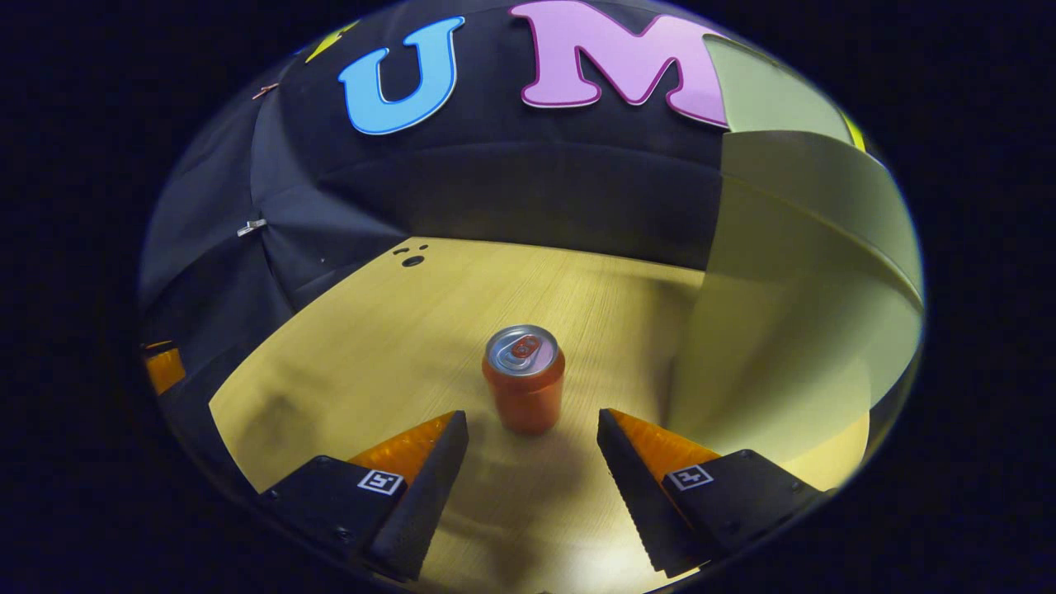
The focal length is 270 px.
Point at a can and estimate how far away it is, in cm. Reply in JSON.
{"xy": [522, 365], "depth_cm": 17.0}
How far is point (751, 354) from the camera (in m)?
0.099
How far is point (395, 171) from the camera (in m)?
0.470
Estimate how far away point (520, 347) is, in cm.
18.3
